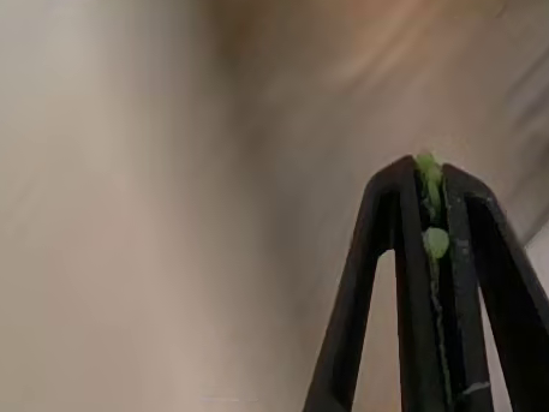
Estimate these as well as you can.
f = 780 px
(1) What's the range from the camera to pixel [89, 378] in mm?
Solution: 284 millimeters.
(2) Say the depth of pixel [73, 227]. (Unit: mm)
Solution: 291 millimeters.
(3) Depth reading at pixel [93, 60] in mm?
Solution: 300 millimeters.
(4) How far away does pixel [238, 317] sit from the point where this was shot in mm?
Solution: 288 millimeters.
